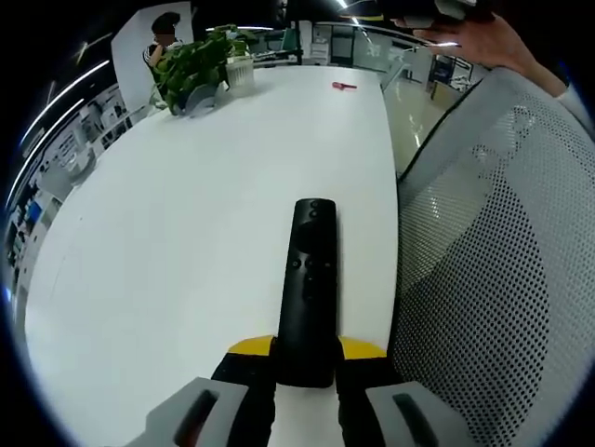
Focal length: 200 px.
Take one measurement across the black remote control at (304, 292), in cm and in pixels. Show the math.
True span: about 3.5 cm
Edges: (283, 292), (337, 292)
Apparent span = 337 - 283 = 54 px
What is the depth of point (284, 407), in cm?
9.6
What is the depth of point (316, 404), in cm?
9.8
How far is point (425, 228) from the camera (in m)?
0.170
